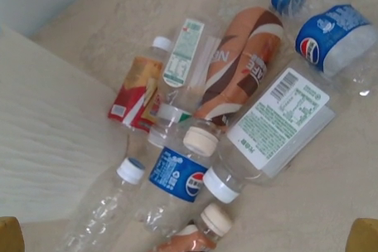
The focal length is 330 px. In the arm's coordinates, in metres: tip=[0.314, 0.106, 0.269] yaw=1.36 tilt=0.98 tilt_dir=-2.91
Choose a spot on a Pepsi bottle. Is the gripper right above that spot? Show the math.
Pepsi bottle: pixel (177, 176)
Spot straight below the gripper: (339, 240)
Error right in the image ≈ -0.137 m
Error up in the image ≈ 0.064 m
Image right, in the arm's axes = (cos(yaw), sin(yaw)) = (cos(1.36), sin(1.36)) = (0.209, 0.978)
Image up, in the arm's axes = (-sin(yaw), cos(yaw)) = (-0.978, 0.209)
Move = error right × image right + error up × image up = -0.137 × (0.209, 0.978) + 0.064 × (-0.978, 0.209) = (-0.091, -0.121) m
Target = tip + move = (0.314, 0.106) + (-0.091, -0.121) = (0.223, -0.015) m
Length of the move = √((-0.091)² + (-0.121)²) = 0.151 m
Lined up (within 0.02 m)? 0.151 ≥ 0.02, so no
